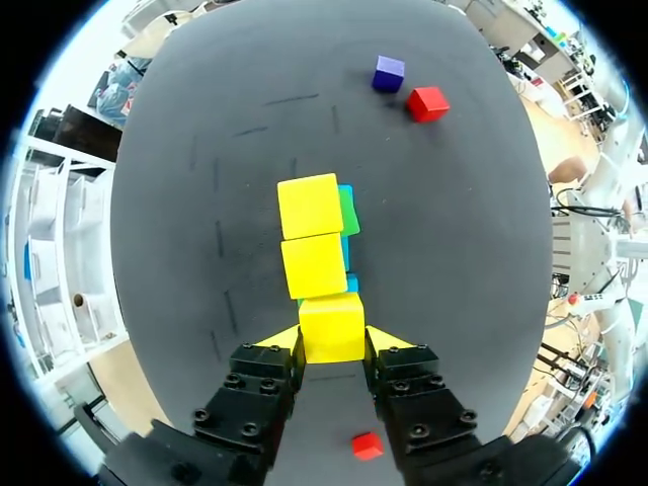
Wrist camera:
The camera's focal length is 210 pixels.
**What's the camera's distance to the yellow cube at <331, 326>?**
Its depth is about 9.9 cm.

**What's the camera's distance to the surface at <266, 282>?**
Its depth is about 19.5 cm.

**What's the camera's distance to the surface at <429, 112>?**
Its depth is about 16.6 cm.

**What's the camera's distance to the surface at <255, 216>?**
Its depth is about 19.3 cm.

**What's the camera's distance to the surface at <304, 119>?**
Its depth is about 19.0 cm.

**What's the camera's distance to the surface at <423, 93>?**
Its depth is about 16.0 cm.

